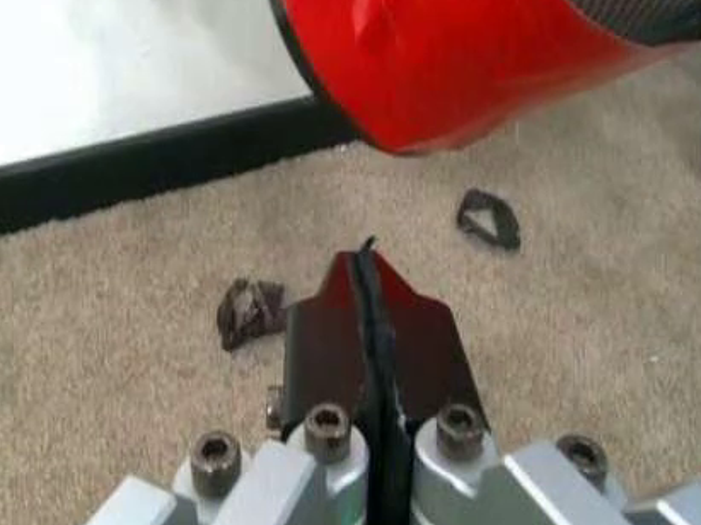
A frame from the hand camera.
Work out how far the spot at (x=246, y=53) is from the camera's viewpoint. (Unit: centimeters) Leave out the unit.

49.4

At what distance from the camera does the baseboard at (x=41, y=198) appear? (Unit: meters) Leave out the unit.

0.459

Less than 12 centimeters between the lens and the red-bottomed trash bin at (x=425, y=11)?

no

